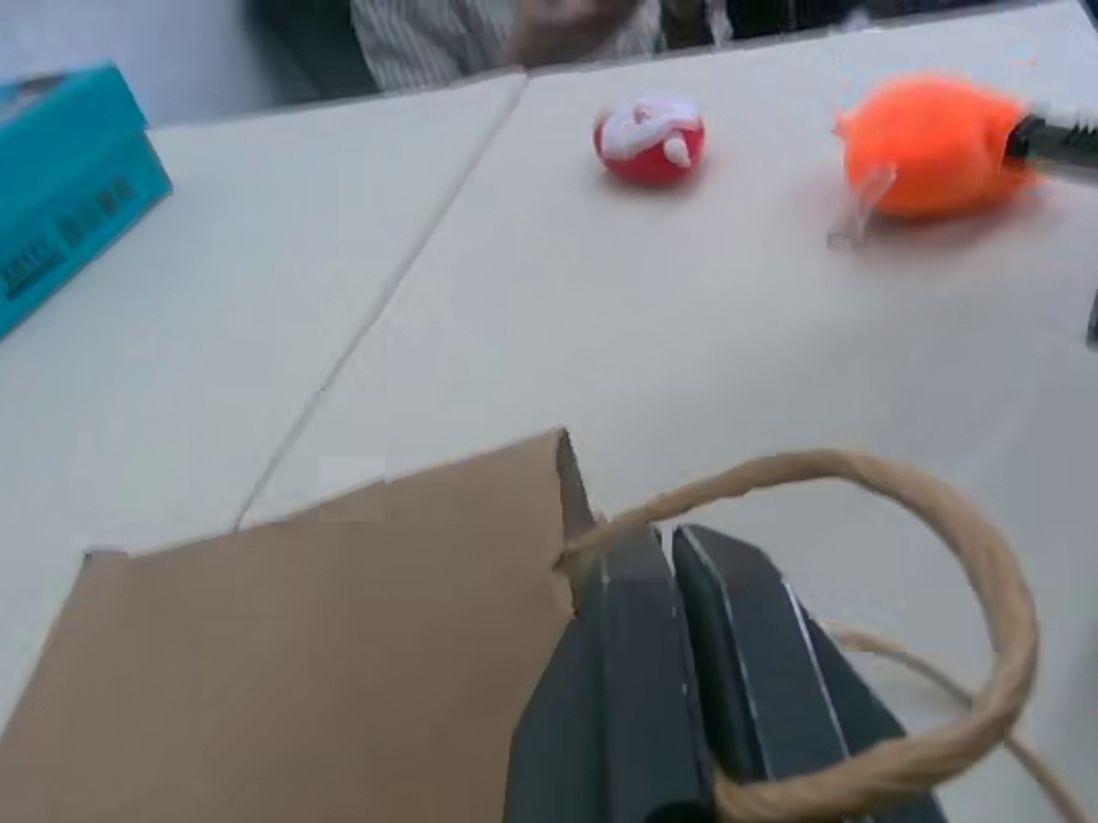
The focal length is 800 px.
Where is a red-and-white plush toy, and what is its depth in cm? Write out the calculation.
Location: (646, 141)
Edge pixels: (595, 140), (703, 140)
Apparent size = 703 - 595 = 108 px
Real size ≈ 6.1 cm
Distance from the camera = focal length * real size / apparent size = 800 * 6.1 / 108 = 45.2 cm
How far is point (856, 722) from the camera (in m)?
0.06
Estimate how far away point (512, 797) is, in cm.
6.2
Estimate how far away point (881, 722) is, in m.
0.06
